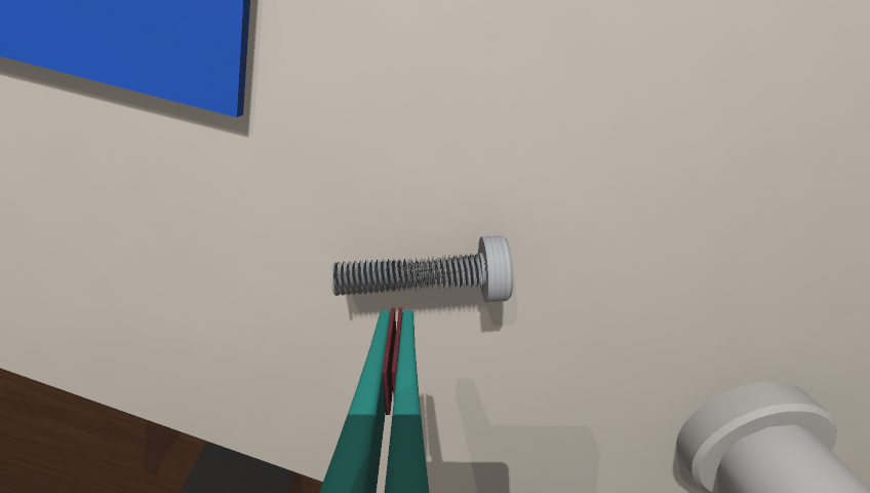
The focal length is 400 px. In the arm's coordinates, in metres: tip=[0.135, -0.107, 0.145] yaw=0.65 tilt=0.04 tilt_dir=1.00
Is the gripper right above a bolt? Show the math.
Bolt: pixel (451, 271)
Where the gripper would land: (403, 220)
Error right in the image ≈ 0.021 m
Error up in the image ≈ -0.016 m
Image right, in the arm's axes = (cos(yaw), sin(yaw)) = (cos(0.65), sin(0.65)) = (0.796, 0.605)
Image up, in the arm's axes = (-sin(yaw), cos(yaw)) = (-0.605, 0.796)
Move = error right · image right + error up · image up = 0.021 · (0.796, 0.605) + (-0.016) · (-0.605, 0.796) = (0.026, 0.000) m
Goal = tip + move = (0.135, -0.107) + (0.026, 0.000) = (0.161, -0.107) m
Length of the move = √(0.026² + 0.000²) = 0.026 m
Lined up (within 0.02 m)? 0.026 ≥ 0.02, so no
